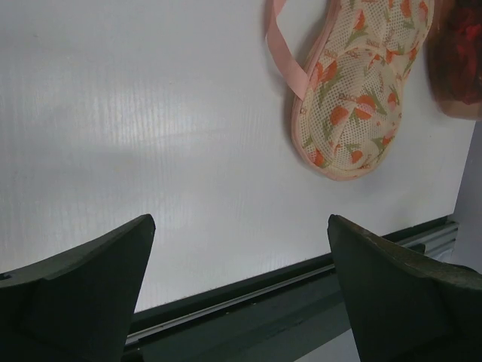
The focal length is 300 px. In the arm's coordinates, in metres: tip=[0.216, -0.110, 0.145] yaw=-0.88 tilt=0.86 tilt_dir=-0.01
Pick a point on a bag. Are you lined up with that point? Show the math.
Bag: pixel (349, 87)
Where the gripper would land if it went straight down: (147, 173)
Offset right in the image ≈ 0.212 m
Offset up in the image ≈ 0.075 m
Image right, in the arm's axes = (cos(yaw), sin(yaw)) = (cos(-0.88), sin(-0.88)) = (0.637, -0.771)
Image up, in the arm's axes = (-sin(yaw), cos(yaw)) = (0.771, 0.637)
Move = offset right × image right + offset up × image up = 0.212 × (0.637, -0.771) + 0.075 × (0.771, 0.637) = (0.193, -0.116) m
New position = tip + move = (0.216, -0.110) + (0.193, -0.116) = (0.409, -0.226) m
Length of the move = √(0.193² + (-0.116)²) = 0.225 m
Lined up (within 0.02 m)? 0.225 ≥ 0.02, so no
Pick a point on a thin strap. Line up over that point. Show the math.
Thin strap: pixel (297, 79)
Where the gripper would land if it went straight down: (147, 173)
Offset right in the image ≈ 0.151 m
Offset up in the image ≈ 0.082 m
Image right, in the arm's axes = (cos(yaw), sin(yaw)) = (cos(-0.88), sin(-0.88)) = (0.637, -0.771)
Image up, in the arm's axes = (-sin(yaw), cos(yaw)) = (0.771, 0.637)
Move = offset right × image right + offset up × image up = 0.151 × (0.637, -0.771) + 0.082 × (0.771, 0.637) = (0.159, -0.064) m
New position = tip + move = (0.216, -0.110) + (0.159, -0.064) = (0.375, -0.174) m
Length of the move = √(0.159² + (-0.064)²) = 0.171 m
Already lined up (within 0.02 m)? 0.171 ≥ 0.02, so no
